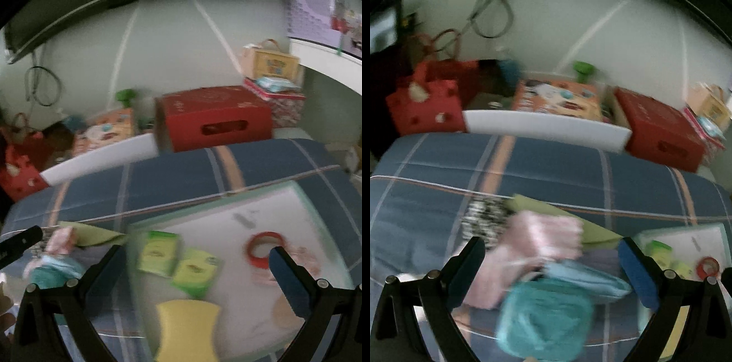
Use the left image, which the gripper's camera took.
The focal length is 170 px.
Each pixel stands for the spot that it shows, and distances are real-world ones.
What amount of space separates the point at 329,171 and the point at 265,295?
314 mm

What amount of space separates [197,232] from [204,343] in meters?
0.165

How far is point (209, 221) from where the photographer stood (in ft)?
0.869

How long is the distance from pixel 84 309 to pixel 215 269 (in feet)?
0.578

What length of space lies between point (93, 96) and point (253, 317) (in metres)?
0.820

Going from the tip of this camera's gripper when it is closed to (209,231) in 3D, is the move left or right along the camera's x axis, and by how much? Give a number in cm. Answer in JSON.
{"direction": "right", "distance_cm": 3.1}

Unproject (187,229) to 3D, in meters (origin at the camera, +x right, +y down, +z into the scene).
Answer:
(0.010, 0.076, 0.261)

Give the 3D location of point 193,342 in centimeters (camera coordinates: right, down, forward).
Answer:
(0.9, 18.0, 12.8)

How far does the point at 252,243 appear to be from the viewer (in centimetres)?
21.3

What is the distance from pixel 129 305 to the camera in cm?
19.3

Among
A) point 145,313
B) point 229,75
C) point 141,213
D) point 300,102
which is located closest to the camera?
point 145,313

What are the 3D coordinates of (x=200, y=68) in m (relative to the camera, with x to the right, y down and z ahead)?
(0.066, -0.446, 0.571)

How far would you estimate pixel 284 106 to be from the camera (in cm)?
49.9

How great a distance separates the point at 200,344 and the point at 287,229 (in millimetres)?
213

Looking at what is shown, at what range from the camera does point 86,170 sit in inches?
17.64

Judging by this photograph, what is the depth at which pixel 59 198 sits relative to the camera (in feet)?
1.234

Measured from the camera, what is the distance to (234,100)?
491mm

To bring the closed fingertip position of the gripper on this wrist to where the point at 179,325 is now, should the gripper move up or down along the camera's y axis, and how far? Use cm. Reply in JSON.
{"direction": "down", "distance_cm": 11.6}

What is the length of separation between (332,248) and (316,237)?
0.130ft

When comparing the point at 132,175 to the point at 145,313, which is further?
the point at 132,175

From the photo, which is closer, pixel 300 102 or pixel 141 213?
pixel 141 213

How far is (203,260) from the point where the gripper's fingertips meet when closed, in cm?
9.5

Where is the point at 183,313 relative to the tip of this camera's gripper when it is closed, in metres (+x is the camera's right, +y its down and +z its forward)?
(-0.013, 0.104, 0.030)

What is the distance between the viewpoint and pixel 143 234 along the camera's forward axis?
0.265 m

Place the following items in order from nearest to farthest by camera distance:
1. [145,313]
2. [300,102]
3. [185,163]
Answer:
[145,313] → [185,163] → [300,102]

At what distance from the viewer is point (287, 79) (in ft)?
1.643

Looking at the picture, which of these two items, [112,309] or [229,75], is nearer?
[112,309]
